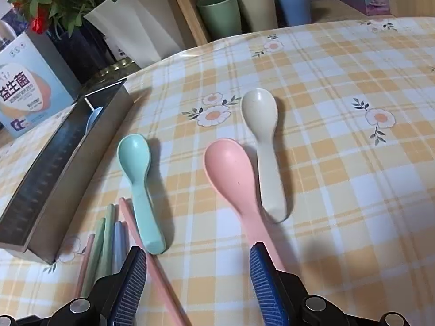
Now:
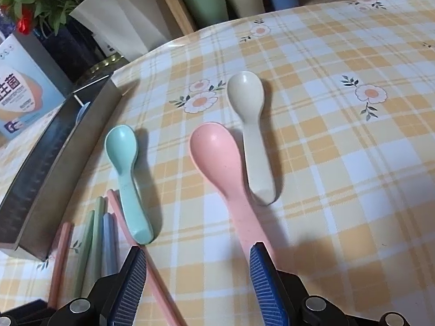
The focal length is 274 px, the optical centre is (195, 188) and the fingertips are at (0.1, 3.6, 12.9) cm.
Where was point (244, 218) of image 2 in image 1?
[257, 234]
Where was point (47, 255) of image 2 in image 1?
[54, 259]
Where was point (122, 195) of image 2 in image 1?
[135, 205]
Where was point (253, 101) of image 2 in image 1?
[267, 119]
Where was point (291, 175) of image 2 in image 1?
[302, 195]
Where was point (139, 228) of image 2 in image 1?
[151, 239]
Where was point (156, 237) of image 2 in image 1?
[168, 248]
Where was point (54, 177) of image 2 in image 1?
[64, 180]
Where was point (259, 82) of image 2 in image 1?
[273, 100]
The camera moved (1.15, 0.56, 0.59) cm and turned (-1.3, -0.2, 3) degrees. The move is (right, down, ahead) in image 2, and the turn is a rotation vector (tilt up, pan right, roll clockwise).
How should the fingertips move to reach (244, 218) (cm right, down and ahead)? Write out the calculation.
Match in image 1: (257, 234)
Lens distortion: small
With the camera's turn undone = (257, 234) rotated by (1.3, 0.2, -3) degrees = (260, 224)
Disparity in x = 260 - 244 = 16 px
Pixels from centre = 260 - 195 = 65 px
Depth = (focal length * move right - pixels from centre * move ahead) / disparity = (274 * 1.15 - 65 * 0.59) / 16 = (315.1 - 38.35) / 16 = 276.75 / 16 = 17.3 cm
Right of the camera = (x - centre x) * depth / focal length = (244 - 195) * 17.3 / 274 = 3.1 cm
Down from the camera = (y - centre y) * depth / focal length = (218 - 188) * 17.3 / 274 = 1.9 cm
From the fingertips = (right, down, depth) - fingertips = (3.1, 1.9, 17.3) - (0.1, 3.6, 12.9) = (3.0, -1.7, 4.4) cm
If I closed now, would that point be between the fingertips? no
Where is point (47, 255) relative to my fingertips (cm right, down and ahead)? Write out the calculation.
Match in image 1: (54, 259)
Lens distortion: too large to triangulate
Depth by eye ≈ 24.1 cm
Right of the camera ≈ -14.9 cm
Down from the camera ≈ 6.8 cm
From the fingertips = (right, down, depth) - fingertips = (-14.9, 6.8, 24.1) - (0.1, 3.6, 12.9) = (-15.0, 3.2, 11.2) cm
If I closed now, would that point be between the fingertips? no
